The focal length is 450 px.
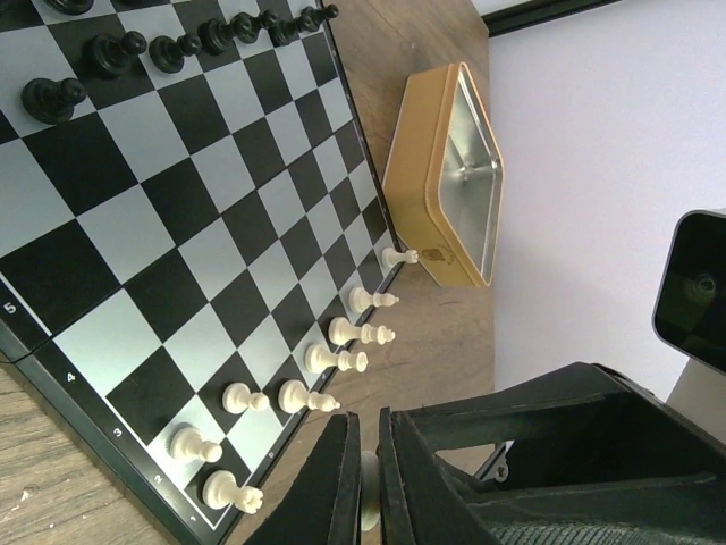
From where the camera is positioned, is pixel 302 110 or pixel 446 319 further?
pixel 446 319

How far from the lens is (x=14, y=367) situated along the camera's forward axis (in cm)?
16.3

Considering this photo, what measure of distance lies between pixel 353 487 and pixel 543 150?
78.4cm

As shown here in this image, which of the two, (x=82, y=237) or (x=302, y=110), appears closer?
(x=82, y=237)

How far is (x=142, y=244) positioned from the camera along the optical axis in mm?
193

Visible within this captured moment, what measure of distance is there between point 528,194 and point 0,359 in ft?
2.447

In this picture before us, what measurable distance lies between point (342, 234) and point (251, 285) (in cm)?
9.8

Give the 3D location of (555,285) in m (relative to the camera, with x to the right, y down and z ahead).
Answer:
(0.312, 0.015, 0.737)

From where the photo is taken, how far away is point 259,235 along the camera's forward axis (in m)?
0.254

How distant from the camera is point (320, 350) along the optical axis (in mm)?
289

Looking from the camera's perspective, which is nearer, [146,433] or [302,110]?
[146,433]

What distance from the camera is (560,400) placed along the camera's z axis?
0.414ft

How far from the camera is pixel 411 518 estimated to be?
5.7 centimetres

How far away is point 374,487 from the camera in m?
0.083

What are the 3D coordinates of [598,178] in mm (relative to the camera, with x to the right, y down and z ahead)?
(369, -156, 705)

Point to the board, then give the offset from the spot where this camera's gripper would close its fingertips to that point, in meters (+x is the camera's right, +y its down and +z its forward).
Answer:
(170, 228), offset (-0.092, -0.057, 0.111)

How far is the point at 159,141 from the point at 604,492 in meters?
0.210

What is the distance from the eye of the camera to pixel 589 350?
27.95 inches
